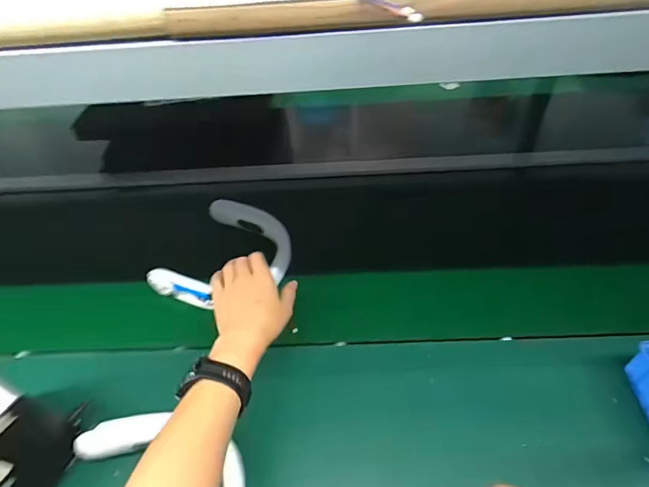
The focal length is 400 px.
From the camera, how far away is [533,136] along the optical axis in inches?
55.21

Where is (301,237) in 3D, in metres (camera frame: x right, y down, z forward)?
(-0.053, -0.013, 0.950)

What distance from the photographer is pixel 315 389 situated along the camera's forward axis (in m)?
0.833

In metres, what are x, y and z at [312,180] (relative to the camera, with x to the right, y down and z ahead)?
(-0.027, -0.145, 0.918)

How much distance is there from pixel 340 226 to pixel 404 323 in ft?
1.659

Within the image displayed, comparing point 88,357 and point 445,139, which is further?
point 445,139

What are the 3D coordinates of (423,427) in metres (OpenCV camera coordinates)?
(0.177, 0.330, 0.706)

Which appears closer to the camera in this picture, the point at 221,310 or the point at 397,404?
the point at 221,310

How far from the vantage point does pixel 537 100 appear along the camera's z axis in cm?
131.4

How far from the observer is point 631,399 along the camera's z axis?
1.689 feet

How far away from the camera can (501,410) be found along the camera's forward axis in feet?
1.924

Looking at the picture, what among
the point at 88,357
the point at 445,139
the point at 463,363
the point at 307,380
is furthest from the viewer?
the point at 445,139

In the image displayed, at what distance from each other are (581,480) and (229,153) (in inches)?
34.20

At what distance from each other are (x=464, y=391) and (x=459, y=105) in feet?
3.538

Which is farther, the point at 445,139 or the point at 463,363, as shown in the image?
the point at 445,139

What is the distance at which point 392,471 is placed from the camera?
0.739 metres

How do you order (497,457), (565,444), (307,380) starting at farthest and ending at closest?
(307,380) → (497,457) → (565,444)

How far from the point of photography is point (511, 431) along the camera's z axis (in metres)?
0.573

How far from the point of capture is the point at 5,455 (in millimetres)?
455

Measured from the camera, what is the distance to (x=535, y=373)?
1.784ft

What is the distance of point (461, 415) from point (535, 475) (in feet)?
0.435

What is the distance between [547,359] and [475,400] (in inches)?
5.94

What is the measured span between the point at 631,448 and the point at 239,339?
0.503 m
